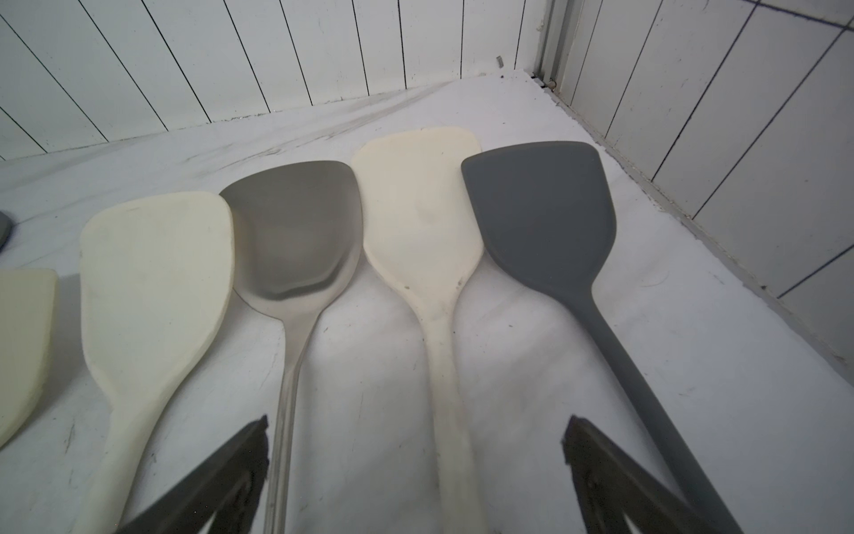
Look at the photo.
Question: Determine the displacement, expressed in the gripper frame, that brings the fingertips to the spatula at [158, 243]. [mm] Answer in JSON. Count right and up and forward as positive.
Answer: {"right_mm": -154, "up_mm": 20, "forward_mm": 101}

